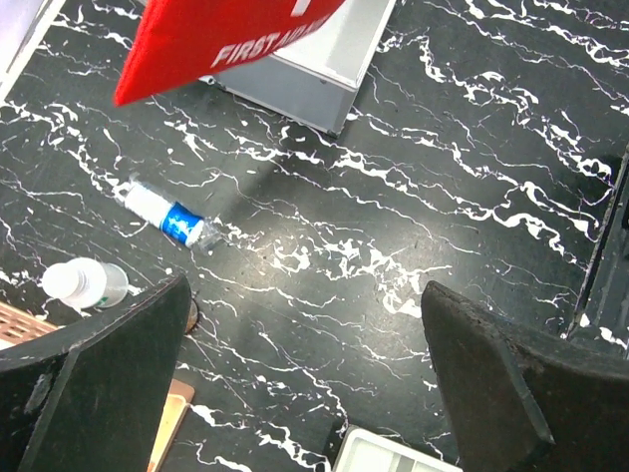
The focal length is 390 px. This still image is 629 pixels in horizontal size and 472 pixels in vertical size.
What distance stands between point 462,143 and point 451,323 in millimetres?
409

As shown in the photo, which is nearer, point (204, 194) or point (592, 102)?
point (204, 194)

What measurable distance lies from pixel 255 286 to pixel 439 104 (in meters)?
0.312

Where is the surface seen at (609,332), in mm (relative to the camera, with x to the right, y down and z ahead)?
(347, 114, 460)

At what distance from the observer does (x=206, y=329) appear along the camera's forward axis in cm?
41.8

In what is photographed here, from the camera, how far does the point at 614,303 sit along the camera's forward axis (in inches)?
18.34

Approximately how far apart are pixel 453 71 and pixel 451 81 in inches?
0.56

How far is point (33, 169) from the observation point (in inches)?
16.75

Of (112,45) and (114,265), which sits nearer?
(114,265)

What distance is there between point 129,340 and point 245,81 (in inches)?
14.62

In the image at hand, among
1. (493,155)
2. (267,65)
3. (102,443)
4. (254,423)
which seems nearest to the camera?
(102,443)

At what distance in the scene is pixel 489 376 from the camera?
93 mm

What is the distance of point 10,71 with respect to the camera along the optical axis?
1.443 ft

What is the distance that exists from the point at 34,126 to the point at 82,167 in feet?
0.241

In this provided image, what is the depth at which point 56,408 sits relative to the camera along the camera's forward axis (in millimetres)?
71

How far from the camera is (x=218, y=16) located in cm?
16.8

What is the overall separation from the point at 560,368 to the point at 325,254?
37.5 centimetres

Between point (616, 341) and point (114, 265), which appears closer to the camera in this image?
point (114, 265)

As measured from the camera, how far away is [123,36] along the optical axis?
1.499 ft

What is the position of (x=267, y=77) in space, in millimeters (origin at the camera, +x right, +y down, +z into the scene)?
(-47, -159, 392)

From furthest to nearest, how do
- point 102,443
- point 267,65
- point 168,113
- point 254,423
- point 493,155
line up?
point 493,155 > point 168,113 > point 254,423 > point 267,65 > point 102,443

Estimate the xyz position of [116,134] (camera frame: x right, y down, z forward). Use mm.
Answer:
(-226, -116, 440)

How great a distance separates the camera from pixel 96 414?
8.4 centimetres
